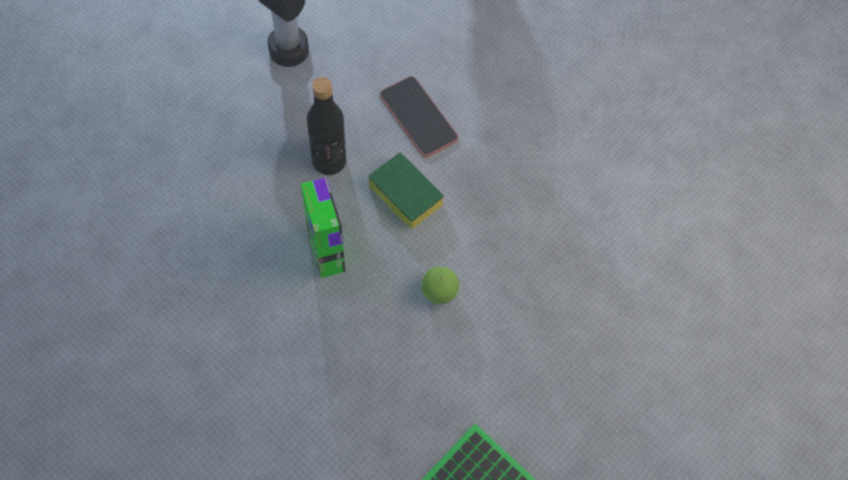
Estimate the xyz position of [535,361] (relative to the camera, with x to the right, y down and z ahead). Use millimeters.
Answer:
(178, 194, 1514)

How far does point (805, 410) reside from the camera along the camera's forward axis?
4.918 feet

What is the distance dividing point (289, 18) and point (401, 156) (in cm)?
30.2

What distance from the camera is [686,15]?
182.1cm

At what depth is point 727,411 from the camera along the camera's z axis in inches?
58.77

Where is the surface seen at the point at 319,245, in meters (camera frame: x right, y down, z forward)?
(-0.159, 0.008, 1.442)

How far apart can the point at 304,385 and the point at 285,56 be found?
1.977 ft

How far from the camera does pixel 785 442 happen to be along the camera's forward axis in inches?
58.10

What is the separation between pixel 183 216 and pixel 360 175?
308 millimetres

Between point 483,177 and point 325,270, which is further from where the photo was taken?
point 483,177

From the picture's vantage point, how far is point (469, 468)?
1.421 metres

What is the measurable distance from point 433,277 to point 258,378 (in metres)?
0.317

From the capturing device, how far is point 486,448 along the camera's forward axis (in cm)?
143.4

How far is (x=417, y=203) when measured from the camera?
1585 mm

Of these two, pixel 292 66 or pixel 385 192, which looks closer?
pixel 385 192

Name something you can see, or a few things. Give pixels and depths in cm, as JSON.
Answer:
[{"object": "phone", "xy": [418, 116], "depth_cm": 168.9}, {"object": "bottle", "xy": [326, 130], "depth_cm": 151.0}]

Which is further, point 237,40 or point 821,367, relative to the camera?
point 237,40

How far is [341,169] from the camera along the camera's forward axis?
1641mm
